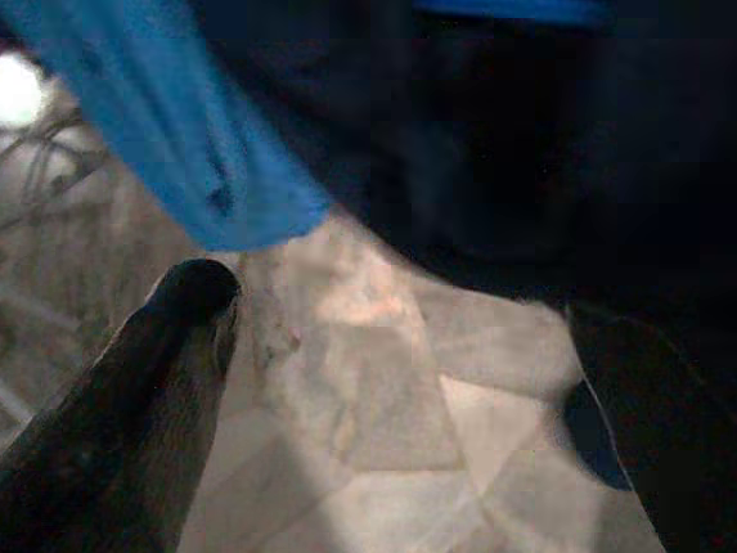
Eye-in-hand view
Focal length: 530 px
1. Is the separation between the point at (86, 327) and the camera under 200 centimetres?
Yes.
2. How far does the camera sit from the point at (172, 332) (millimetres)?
73 millimetres, roughly.
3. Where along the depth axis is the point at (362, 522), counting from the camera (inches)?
Looks like 30.0 inches.
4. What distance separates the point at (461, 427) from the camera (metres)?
It's about 0.796 metres away.
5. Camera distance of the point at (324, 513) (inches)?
It's 30.9 inches away.
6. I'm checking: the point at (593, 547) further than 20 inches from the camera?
Yes.
